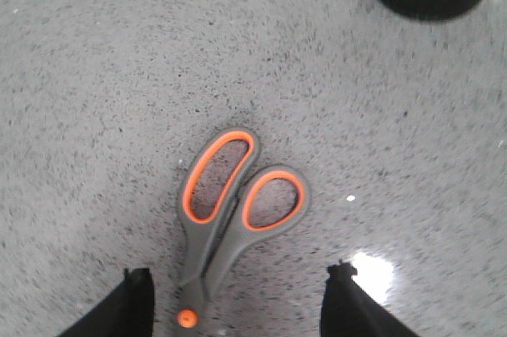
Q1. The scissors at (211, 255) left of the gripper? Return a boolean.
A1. True

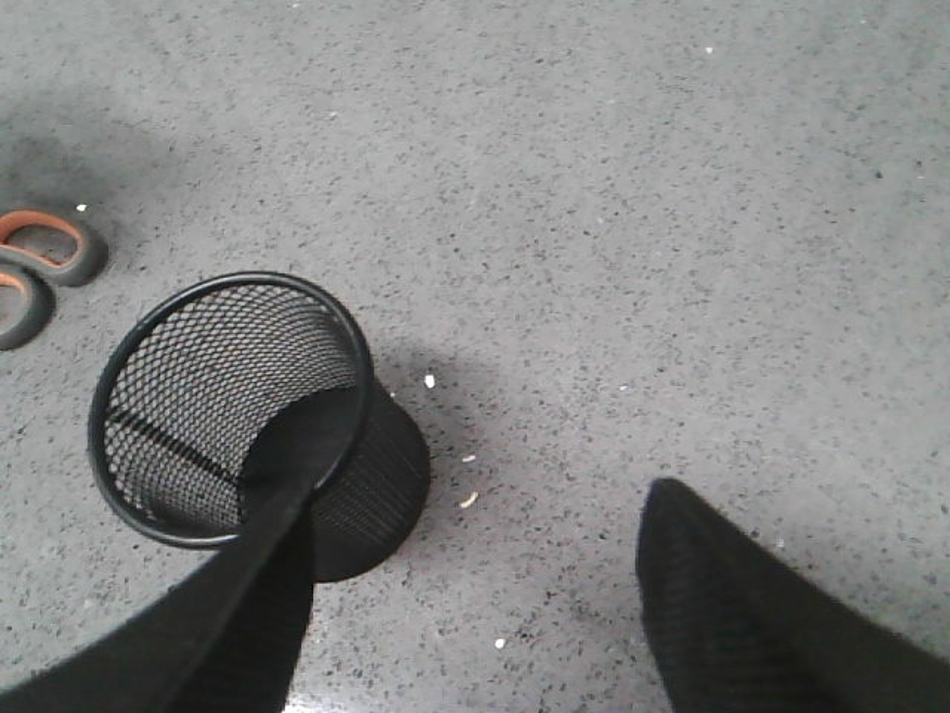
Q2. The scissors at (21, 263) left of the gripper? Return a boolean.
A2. True

